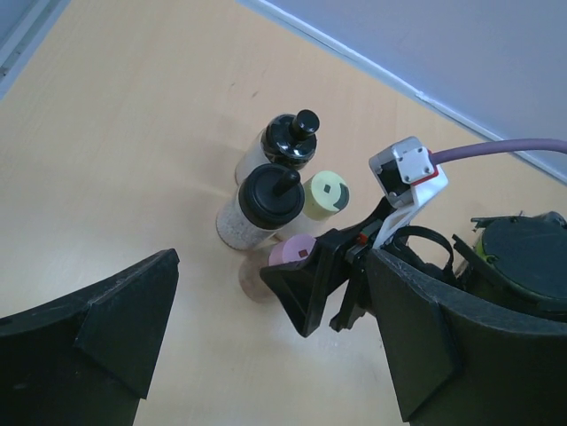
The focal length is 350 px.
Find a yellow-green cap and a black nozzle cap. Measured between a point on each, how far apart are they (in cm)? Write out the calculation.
Yellow-green cap: pixel (328, 195), depth ≈ 35.9 cm
Black nozzle cap: pixel (304, 126), depth ≈ 32.8 cm
Offset in the image plane ≈ 6.9 cm
Depth offset = 35.9 - 32.8 = 3.1 cm
Total distance = √(offset in the image plane² + depth offset²) = √(6.9² + 3.1²) = 7.6 cm
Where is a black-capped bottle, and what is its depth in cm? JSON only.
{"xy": [286, 144], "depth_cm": 34.8}
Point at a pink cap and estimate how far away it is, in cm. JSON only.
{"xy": [294, 248], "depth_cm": 32.5}
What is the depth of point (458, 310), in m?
0.080
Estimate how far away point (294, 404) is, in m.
0.384
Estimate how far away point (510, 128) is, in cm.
71.5
